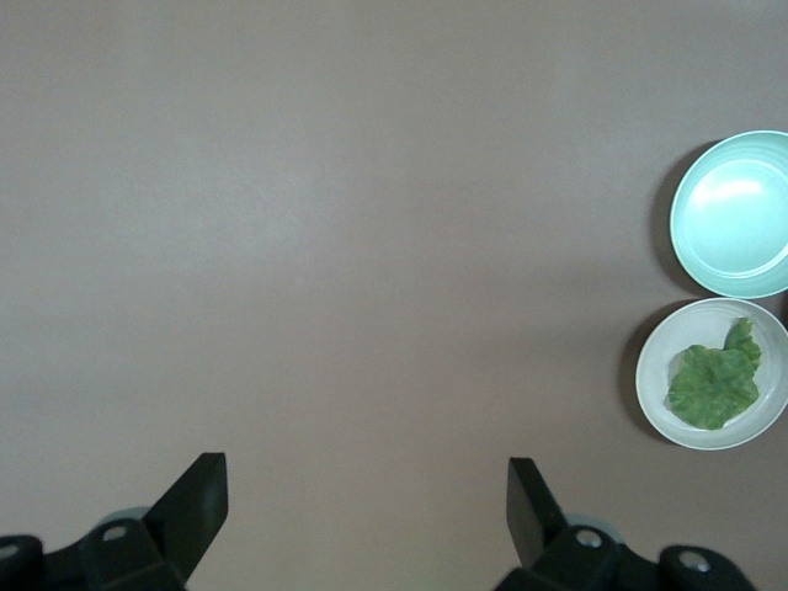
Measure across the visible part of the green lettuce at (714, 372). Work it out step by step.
Real span ≈ 10.6 cm
Edge pixels: (698, 344), (738, 414)
Apparent span = √((738 − 698)² + (414 − 344)²) = 81 px
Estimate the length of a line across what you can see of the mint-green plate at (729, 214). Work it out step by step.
Real span ≈ 18.7 cm
Edge pixels: (728, 138), (728, 296)
Apparent span = 296 − 138 = 158 px
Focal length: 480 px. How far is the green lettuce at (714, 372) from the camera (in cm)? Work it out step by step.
Depth = focal length × real span ÷ apparent span = 480 × 10.6 ÷ 81 = 62.8 cm
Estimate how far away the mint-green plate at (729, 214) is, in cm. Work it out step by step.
Depth = focal length × real span ÷ apparent span = 480 × 18.7 ÷ 158 = 56.8 cm
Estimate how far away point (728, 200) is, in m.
0.578
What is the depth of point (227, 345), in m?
0.625
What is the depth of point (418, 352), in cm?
62.1
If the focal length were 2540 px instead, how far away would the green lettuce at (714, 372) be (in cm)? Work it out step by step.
Depth = focal length × real span ÷ apparent span = 2540 × 10.6 ÷ 81 = 332.4 cm
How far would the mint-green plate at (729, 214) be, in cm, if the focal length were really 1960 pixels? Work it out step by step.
Depth = focal length × real span ÷ apparent span = 1960 × 18.7 ÷ 158 = 232.0 cm
